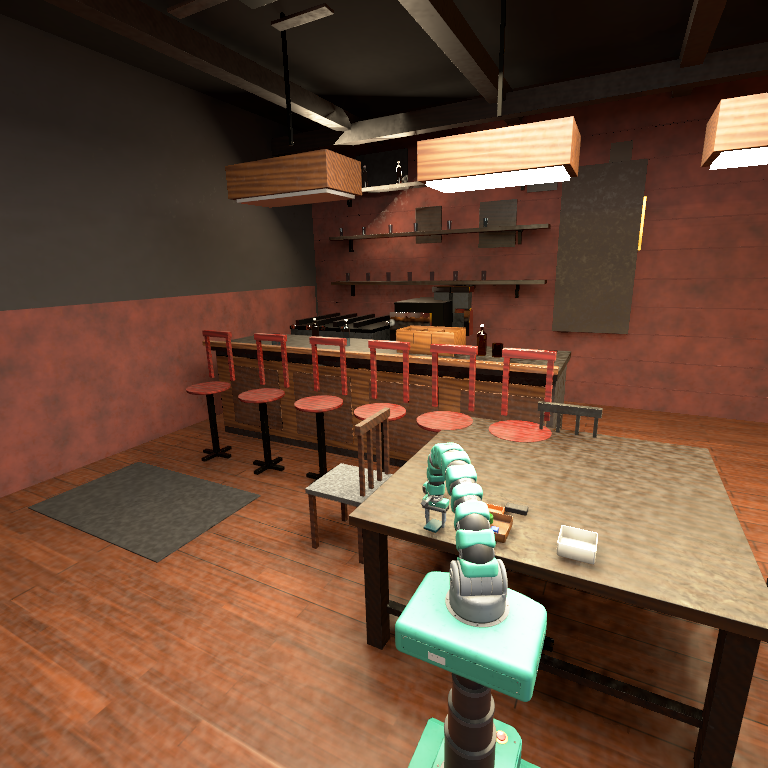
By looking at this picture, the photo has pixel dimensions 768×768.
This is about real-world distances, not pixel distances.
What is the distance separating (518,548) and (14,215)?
4744mm

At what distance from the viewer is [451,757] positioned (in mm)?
1386

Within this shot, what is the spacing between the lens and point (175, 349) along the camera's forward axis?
536.6cm

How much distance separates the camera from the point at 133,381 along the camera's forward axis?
4.936 metres

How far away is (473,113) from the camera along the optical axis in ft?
16.799

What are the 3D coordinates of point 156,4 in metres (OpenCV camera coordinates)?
(-1.812, -3.022, 3.568)

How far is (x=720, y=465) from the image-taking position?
4.219m

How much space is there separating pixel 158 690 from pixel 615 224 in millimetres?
6052

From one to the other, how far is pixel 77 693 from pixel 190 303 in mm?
4285

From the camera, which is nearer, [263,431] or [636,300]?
[263,431]

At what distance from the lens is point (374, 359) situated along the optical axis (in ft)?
12.204

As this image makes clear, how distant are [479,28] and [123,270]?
419.9 centimetres

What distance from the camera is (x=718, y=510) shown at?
2075 millimetres

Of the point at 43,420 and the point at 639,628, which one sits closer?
the point at 639,628

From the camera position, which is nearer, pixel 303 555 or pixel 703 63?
pixel 303 555

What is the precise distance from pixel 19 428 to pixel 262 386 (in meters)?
2.161

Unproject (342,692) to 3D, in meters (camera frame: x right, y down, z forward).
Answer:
(-0.191, 1.419, 2.061)

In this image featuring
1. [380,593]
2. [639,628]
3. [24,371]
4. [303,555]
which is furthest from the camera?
[24,371]

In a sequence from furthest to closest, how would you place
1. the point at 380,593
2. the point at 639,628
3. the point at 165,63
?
the point at 165,63 → the point at 639,628 → the point at 380,593

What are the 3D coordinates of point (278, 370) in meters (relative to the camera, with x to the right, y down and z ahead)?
(-1.114, -0.143, 4.730)

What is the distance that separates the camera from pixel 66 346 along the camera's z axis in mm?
4301

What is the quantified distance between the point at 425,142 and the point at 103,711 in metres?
3.883

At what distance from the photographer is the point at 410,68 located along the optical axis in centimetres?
484.2
